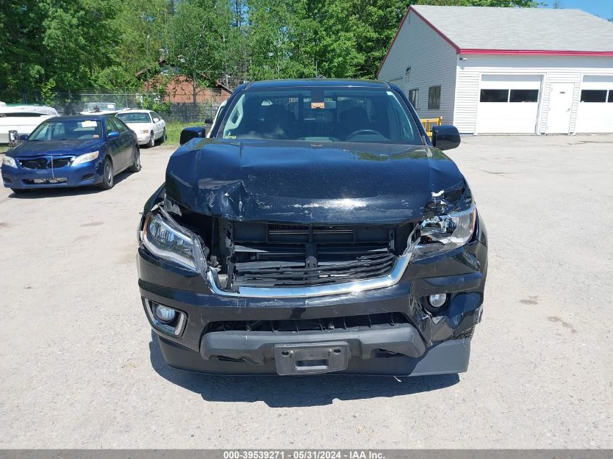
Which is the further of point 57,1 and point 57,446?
point 57,1

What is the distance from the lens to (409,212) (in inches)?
97.5

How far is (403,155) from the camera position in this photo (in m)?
3.09

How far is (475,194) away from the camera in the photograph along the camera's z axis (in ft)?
30.4

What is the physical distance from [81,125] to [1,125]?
9.37 metres

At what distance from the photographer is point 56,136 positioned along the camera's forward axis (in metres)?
10.4

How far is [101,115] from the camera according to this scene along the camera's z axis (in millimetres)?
11097

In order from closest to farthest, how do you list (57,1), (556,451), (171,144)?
1. (556,451)
2. (171,144)
3. (57,1)

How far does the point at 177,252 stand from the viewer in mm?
2566

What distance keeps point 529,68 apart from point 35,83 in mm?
26538

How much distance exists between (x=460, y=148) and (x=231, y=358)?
57.8 ft

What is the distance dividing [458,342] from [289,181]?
128cm

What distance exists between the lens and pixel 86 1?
28.7 metres

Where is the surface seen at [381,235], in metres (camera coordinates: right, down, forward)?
(0.40, 0.03, 2.63)

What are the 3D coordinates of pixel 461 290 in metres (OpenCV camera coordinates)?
(0.81, 0.32, 2.59)

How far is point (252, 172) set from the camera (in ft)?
8.83

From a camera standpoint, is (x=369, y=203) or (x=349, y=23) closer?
(x=369, y=203)

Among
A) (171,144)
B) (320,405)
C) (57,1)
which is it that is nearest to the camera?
(320,405)

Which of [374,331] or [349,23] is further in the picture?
[349,23]

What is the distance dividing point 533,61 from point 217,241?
24254mm

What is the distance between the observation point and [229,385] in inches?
121

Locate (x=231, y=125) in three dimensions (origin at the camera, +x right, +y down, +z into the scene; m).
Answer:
(-0.61, -0.84, 4.01)

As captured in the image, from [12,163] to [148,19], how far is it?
54.0 metres
